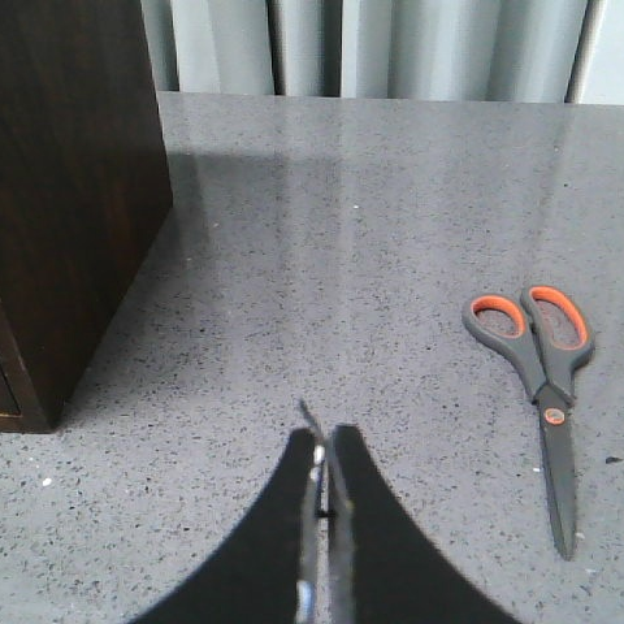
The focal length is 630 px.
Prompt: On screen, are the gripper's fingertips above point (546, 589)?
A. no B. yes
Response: B

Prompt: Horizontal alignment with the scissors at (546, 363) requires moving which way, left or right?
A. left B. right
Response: B

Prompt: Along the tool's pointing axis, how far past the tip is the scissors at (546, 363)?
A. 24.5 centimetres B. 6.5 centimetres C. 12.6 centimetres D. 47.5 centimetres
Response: A

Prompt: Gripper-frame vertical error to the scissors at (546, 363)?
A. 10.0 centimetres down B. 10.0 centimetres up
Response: A

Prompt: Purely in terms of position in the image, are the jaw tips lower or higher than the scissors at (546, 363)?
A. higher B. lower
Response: B

